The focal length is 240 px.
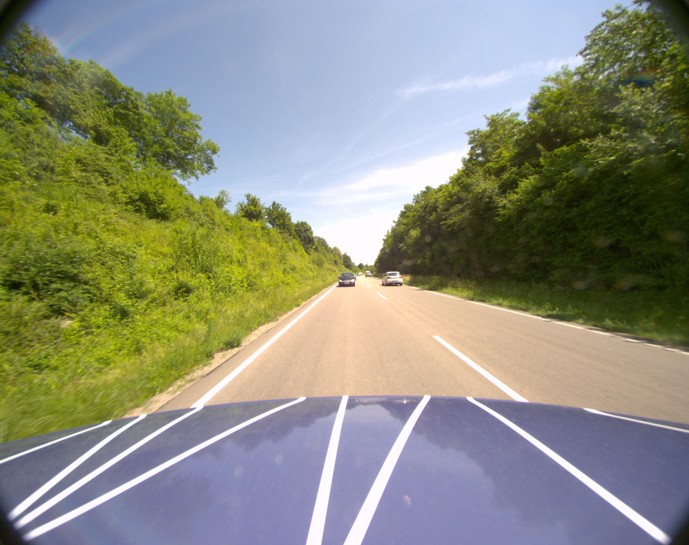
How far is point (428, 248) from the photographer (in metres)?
37.1

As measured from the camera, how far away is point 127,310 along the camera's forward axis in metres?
6.95

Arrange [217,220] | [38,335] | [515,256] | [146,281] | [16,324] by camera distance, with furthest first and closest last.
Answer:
[217,220], [515,256], [146,281], [38,335], [16,324]

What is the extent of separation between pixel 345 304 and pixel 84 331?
9262 millimetres

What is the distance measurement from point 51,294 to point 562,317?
1440 cm

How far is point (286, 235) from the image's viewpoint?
63.3 metres

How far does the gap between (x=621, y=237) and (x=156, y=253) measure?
2226 centimetres

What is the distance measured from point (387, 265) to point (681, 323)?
69.6 m

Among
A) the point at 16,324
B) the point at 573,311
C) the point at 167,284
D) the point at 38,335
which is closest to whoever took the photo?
the point at 16,324

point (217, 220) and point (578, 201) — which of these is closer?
point (578, 201)

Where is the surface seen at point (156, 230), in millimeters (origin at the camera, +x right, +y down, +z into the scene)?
(-14013, -3282, 17933)

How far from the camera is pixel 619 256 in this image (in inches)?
413

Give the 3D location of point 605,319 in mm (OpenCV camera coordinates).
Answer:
(7722, 1307, 7205)

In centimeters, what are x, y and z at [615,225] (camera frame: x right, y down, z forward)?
(1067, -197, 958)

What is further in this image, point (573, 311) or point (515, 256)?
point (515, 256)

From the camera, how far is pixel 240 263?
62.9ft

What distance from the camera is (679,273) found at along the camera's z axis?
26.5ft

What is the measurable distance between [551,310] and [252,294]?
626 inches

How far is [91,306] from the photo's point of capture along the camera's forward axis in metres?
6.88

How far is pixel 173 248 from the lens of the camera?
44.2ft

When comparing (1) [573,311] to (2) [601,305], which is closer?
(1) [573,311]

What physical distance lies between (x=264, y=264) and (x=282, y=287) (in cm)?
450

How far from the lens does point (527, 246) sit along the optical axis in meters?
14.5
